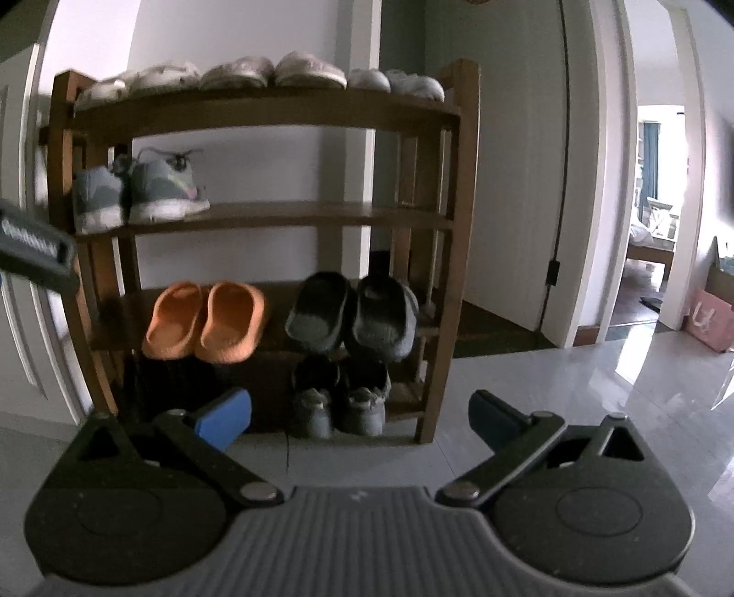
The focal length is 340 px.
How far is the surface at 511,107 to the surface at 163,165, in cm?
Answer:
128.8 cm.
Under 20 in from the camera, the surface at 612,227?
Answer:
No.
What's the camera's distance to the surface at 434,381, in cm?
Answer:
62.7 cm.
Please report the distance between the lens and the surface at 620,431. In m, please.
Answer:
0.069 m.
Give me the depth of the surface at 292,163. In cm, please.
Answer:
77.3 cm.
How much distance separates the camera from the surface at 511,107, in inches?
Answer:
43.7 in.
